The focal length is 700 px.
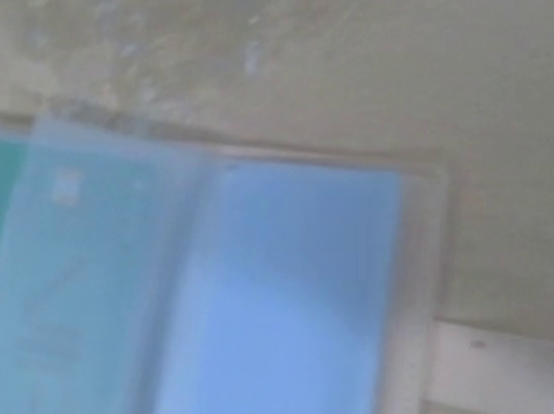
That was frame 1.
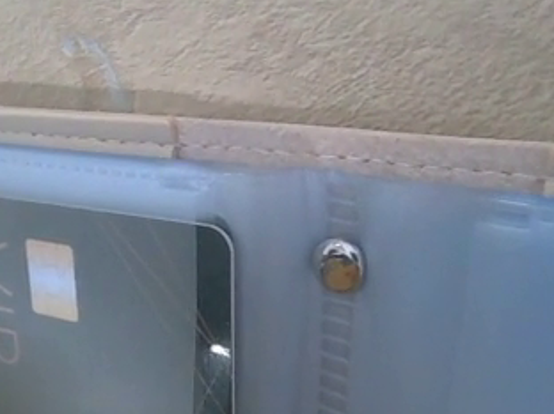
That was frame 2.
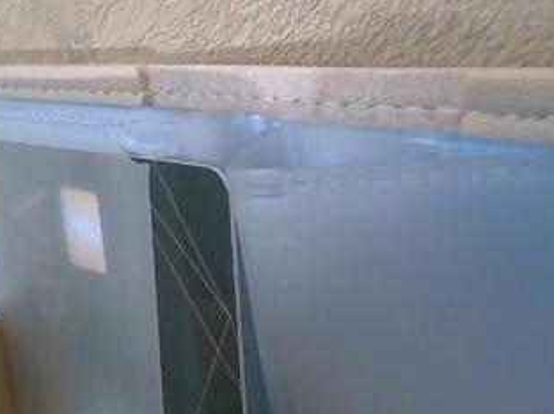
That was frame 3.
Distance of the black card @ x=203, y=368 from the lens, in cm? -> 8.6
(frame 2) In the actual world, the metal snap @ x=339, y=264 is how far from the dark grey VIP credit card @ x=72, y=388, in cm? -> 4.7
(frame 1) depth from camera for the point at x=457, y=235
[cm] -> 19.8
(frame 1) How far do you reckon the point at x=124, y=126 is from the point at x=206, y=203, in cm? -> 3.7
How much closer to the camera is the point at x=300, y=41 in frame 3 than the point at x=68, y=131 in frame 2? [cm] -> 2.8
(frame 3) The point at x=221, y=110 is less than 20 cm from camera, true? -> yes
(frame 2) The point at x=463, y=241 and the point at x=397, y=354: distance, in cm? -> 1.7
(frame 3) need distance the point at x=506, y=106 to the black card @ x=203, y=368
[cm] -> 4.8
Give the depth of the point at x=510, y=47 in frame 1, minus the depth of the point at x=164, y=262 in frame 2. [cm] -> 11.5
